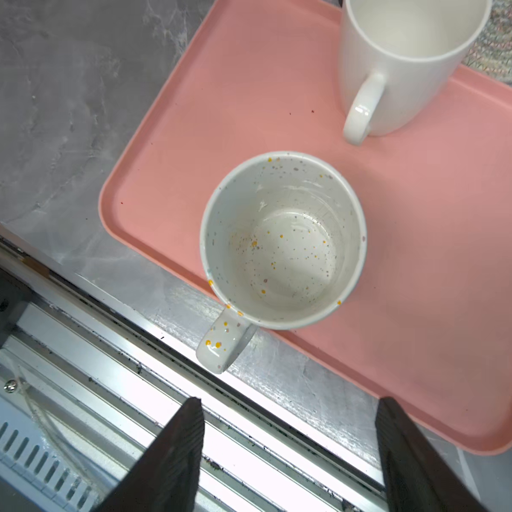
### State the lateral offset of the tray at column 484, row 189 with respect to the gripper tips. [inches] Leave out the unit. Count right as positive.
6.6

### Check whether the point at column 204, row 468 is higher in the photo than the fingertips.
no

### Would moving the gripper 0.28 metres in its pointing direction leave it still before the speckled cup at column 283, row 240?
no

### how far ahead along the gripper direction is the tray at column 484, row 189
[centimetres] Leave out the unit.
17.9

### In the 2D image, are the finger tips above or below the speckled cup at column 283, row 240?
below

